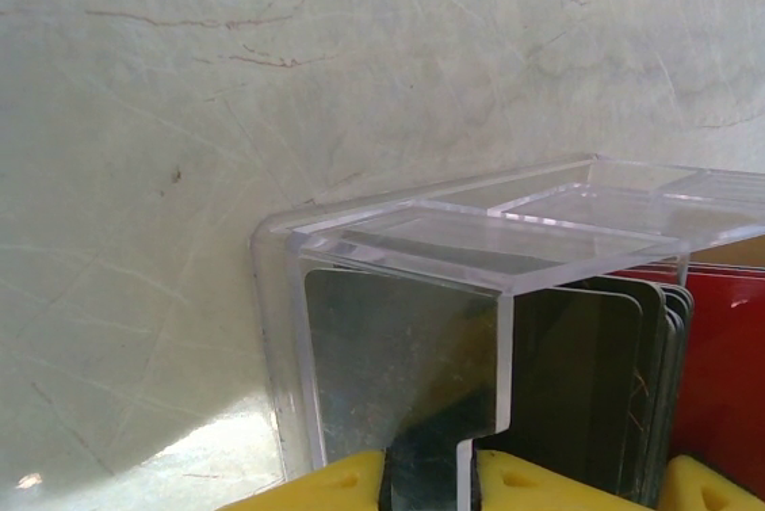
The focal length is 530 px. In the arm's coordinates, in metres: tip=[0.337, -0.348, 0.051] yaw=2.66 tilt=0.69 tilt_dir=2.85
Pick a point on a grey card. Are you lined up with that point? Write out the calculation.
Grey card: pixel (386, 358)
Where the gripper would land if lowered straight down: (430, 480)
Error right in the picture: about -0.002 m
Error up in the picture: about 0.021 m
Picture right, in the arm's axes = (cos(yaw), sin(yaw)) = (cos(2.66), sin(2.66)) = (-0.886, 0.463)
Picture up, in the arm's axes = (-sin(yaw), cos(yaw)) = (-0.463, -0.886)
Move = error right * picture right + error up * picture up = -0.002 * (-0.886, 0.463) + 0.021 * (-0.463, -0.886) = (-0.008, -0.020) m
Goal = tip + move = (0.337, -0.348) + (-0.008, -0.020) = (0.329, -0.368) m
Distance to move = sqrt((-0.008)^2 + (-0.020)^2) = 0.022 m
Lined up (within 0.02 m)? 0.022 >= 0.02, so no
